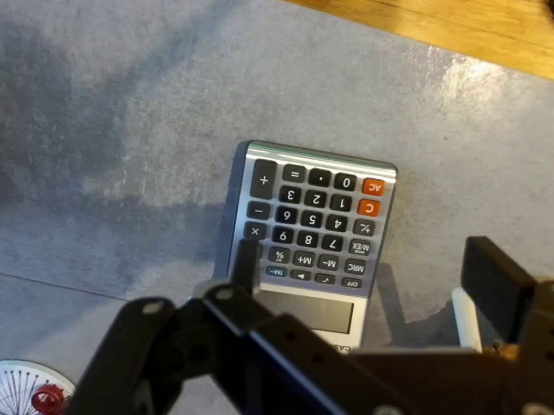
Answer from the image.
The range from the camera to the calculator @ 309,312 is 29.9 cm.
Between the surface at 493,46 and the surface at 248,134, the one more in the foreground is the surface at 248,134.
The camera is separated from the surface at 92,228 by 29.5 cm.
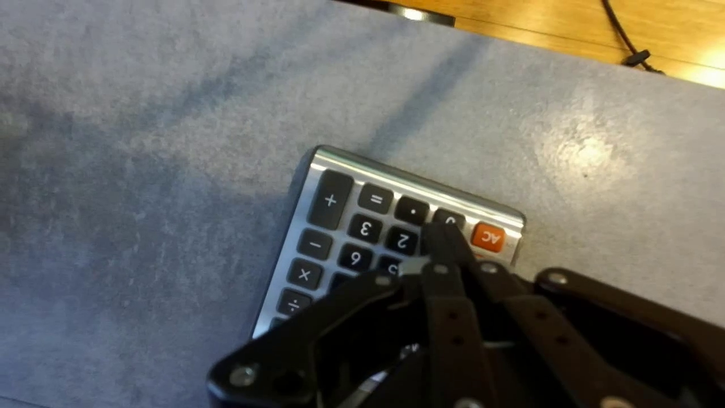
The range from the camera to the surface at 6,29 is 19.7 cm.
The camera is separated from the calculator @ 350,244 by 18.6 cm.
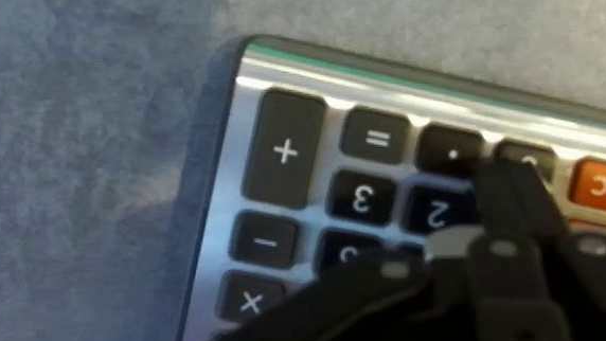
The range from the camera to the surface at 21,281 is 19.4 cm.
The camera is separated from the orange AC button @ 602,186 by 17.3 cm.
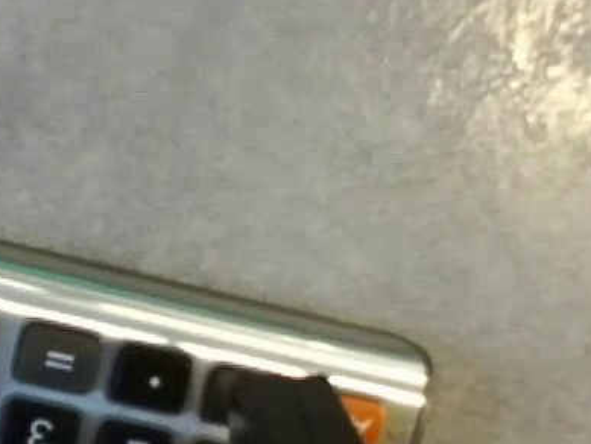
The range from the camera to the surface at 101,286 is 19.4 cm.
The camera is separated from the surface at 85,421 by 19.2 cm.
